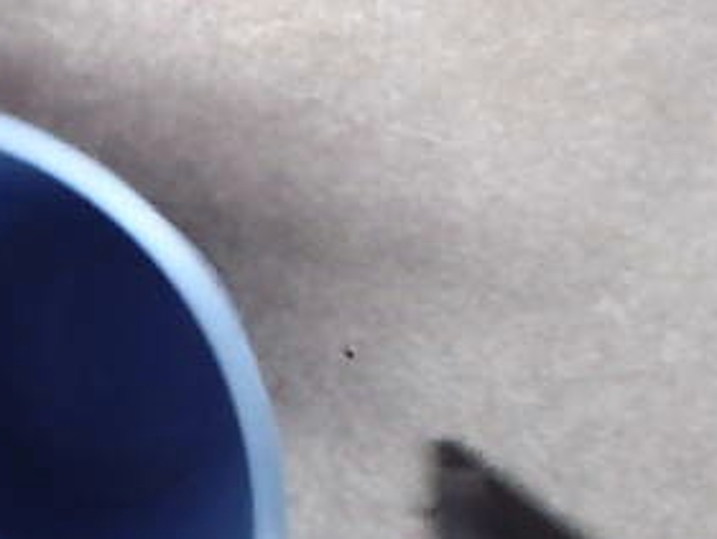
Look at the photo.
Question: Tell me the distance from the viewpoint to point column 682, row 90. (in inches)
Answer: 8.5 inches

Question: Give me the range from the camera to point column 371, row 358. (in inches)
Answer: 8.7 inches

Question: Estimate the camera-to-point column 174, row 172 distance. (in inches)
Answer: 8.6 inches

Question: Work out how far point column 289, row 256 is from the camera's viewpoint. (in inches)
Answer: 8.6 inches

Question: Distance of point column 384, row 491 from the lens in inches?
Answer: 8.7 inches

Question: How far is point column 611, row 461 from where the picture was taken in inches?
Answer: 8.7 inches

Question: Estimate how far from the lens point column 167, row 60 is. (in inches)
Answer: 8.5 inches

